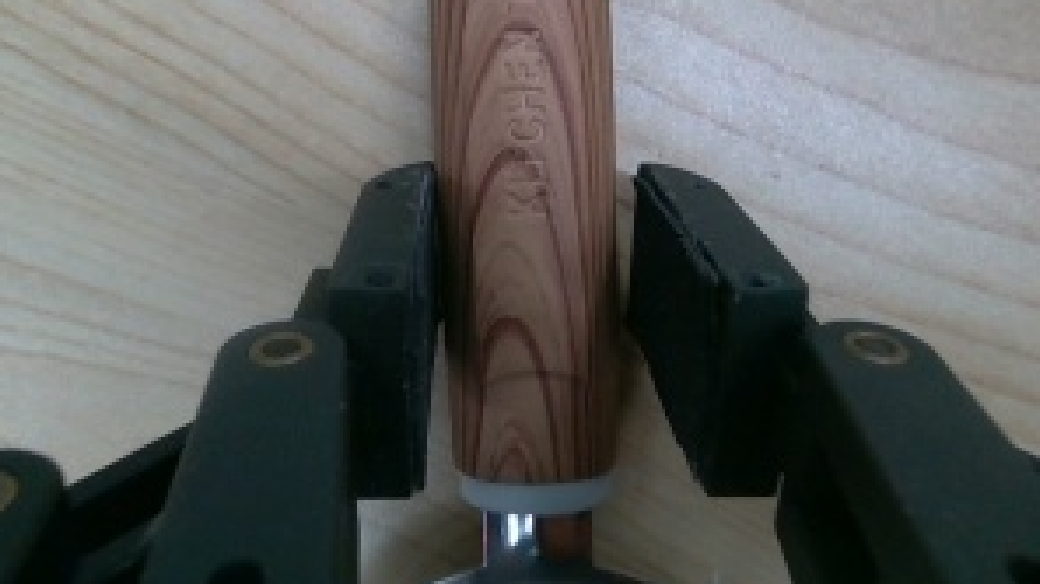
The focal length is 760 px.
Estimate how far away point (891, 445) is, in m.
0.056
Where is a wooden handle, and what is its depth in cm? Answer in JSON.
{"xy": [523, 36], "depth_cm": 8.4}
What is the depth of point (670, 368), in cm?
8.3
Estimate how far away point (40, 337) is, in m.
0.111
